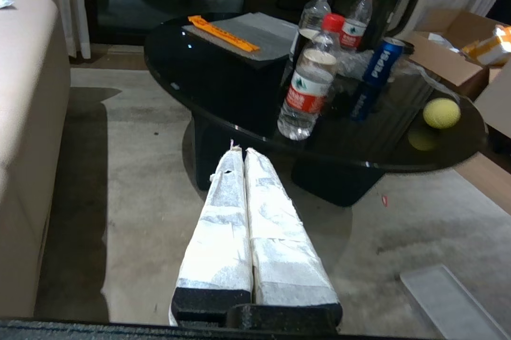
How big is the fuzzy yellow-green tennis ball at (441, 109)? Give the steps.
Real size ≈ 6.7 cm
Edge pixels: (441, 98), (441, 128)
Size in pixels = 128 - 98 = 30 px
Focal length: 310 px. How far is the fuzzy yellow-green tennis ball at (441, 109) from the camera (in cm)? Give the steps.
Distance = focal length · real size / size in pixels = 310 · 6.7 / 30 = 69.2 cm
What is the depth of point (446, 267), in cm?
95.2
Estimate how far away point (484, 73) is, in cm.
162.8
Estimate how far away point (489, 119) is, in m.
1.564
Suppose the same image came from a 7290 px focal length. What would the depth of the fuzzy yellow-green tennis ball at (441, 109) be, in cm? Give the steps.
Distance = focal length · real size / size in pixels = 7290 · 6.7 / 30 = 1628.1 cm
